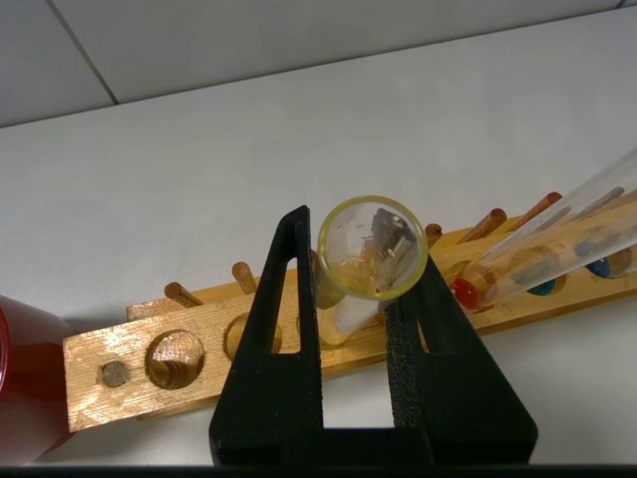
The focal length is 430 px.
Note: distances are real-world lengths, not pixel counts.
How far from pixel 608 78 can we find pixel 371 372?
0.282 metres

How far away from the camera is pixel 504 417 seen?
6.9 cm

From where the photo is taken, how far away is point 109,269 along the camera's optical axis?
0.266 m

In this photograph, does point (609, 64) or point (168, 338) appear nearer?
point (168, 338)

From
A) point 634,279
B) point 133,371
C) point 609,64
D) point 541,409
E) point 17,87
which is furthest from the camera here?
point 609,64

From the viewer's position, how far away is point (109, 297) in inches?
10.19

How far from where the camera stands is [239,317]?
0.548 feet

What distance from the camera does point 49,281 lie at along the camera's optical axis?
26.2 centimetres

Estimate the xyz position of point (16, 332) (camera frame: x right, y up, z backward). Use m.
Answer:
(-0.124, -0.039, -0.172)

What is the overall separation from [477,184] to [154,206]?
0.216m

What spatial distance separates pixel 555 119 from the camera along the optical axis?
30.8cm

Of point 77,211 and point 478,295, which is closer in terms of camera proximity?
point 478,295

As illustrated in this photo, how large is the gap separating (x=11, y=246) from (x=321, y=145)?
0.706 feet

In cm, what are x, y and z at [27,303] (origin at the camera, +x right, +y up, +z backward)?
(-17.9, -4.0, -25.7)

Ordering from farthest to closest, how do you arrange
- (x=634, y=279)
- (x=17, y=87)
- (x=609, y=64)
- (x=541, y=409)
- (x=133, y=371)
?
1. (x=609, y=64)
2. (x=17, y=87)
3. (x=541, y=409)
4. (x=634, y=279)
5. (x=133, y=371)

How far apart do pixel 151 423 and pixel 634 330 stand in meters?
0.287

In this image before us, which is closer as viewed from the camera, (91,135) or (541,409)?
(541,409)

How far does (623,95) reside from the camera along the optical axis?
1.039 feet

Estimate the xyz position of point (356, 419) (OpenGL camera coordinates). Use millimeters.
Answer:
(21, -99, -236)

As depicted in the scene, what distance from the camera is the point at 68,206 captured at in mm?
282

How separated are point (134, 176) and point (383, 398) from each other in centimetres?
21.5

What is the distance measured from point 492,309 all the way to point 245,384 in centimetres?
12.8

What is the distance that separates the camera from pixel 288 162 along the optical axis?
0.294m
